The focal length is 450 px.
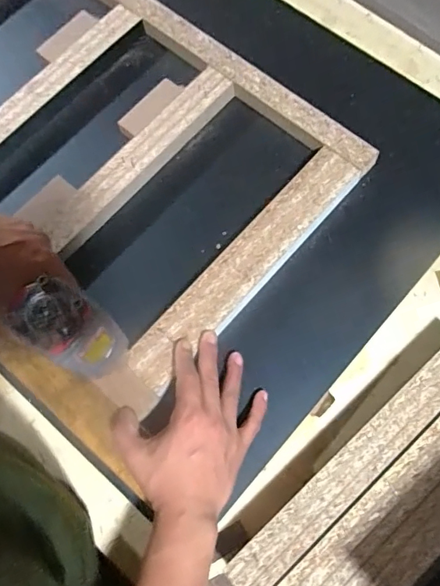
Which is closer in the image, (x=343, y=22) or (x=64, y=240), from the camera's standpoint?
(x=64, y=240)

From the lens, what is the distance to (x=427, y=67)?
0.577 meters

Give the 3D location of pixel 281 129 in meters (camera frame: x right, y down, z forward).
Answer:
(0.072, -0.184, 0.535)

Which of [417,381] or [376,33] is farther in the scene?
[376,33]

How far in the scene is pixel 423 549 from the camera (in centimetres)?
34.2

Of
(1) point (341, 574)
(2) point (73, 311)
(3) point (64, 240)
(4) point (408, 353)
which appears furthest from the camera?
(3) point (64, 240)

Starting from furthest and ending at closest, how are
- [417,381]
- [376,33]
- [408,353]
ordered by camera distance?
1. [376,33]
2. [408,353]
3. [417,381]

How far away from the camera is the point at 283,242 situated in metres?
0.463

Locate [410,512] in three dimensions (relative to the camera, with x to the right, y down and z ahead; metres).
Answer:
(0.160, 0.185, 0.352)

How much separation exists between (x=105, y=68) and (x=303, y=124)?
0.254 metres

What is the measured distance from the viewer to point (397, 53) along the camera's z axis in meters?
0.586

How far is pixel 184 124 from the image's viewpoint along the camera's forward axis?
20.78 inches

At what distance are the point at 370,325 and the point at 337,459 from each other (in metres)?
0.139

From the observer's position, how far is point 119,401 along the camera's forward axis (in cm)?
42.4

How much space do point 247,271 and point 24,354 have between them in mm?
233

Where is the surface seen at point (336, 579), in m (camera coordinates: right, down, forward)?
(0.095, 0.234, 0.340)

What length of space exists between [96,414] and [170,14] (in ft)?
1.573

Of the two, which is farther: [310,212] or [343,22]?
[343,22]

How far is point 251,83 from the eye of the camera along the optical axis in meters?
0.541

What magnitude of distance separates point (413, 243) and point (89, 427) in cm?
37.4

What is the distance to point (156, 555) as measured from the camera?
319mm

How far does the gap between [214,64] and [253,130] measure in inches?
3.40

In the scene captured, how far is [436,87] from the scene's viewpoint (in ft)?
1.836
